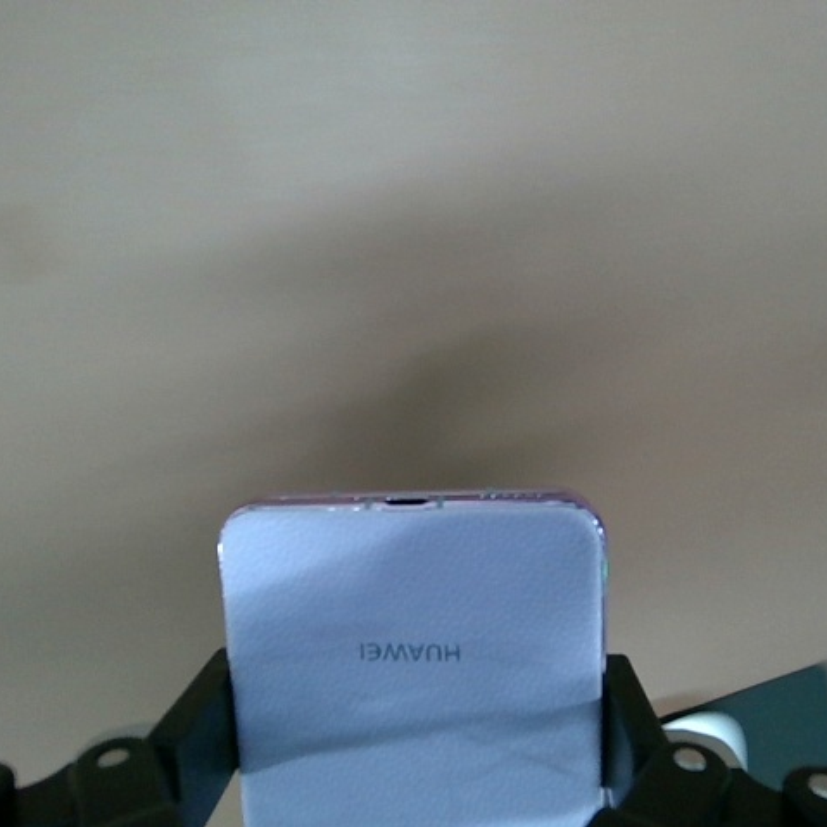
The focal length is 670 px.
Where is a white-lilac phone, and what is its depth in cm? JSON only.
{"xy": [418, 634], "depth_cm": 12.5}
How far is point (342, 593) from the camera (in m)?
0.125
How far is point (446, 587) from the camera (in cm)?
12.4
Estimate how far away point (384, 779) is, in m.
0.130
